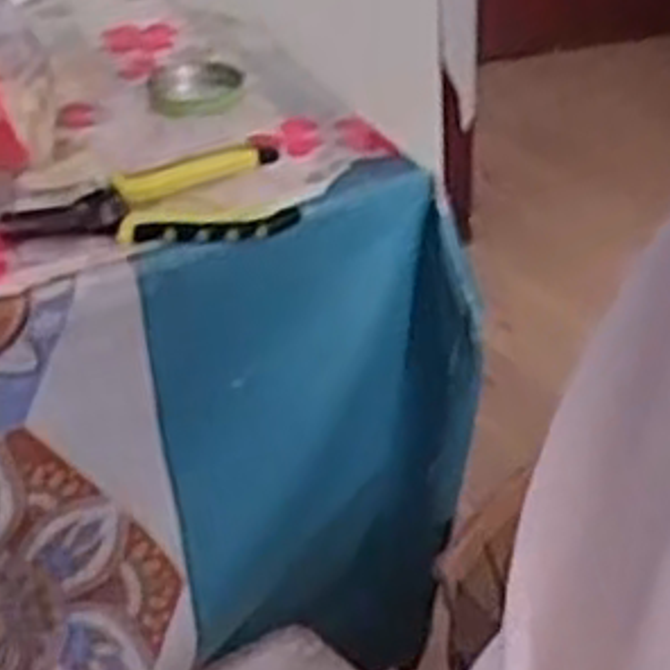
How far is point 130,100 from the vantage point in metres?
0.98

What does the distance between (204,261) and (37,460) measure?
6.07 inches

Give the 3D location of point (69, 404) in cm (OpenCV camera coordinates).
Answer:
(-15.5, 4.0, 82.7)

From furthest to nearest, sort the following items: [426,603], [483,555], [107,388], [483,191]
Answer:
[483,191] > [426,603] > [483,555] > [107,388]

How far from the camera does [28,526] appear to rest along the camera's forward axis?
848 millimetres

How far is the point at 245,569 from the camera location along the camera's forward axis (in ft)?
3.12

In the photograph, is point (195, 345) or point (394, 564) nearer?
point (195, 345)

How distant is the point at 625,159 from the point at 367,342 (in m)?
1.28

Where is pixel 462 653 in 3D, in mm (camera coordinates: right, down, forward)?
(89, 222, 1003)

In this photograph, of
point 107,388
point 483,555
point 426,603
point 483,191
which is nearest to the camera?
point 107,388

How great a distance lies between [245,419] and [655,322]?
614mm

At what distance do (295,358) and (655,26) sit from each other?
1611 millimetres

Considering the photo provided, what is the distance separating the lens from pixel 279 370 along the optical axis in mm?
896

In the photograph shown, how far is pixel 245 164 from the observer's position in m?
0.88

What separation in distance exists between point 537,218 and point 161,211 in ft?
4.06

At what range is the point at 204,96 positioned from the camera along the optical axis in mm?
998

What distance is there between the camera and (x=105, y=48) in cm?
106.6

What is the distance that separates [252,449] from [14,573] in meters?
0.17

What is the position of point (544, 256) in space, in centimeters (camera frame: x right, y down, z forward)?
(28.5, -10.6, 200.3)

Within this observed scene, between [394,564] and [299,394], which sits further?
[394,564]

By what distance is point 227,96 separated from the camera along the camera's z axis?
100.0 centimetres

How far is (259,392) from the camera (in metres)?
0.90

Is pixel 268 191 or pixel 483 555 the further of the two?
pixel 483 555
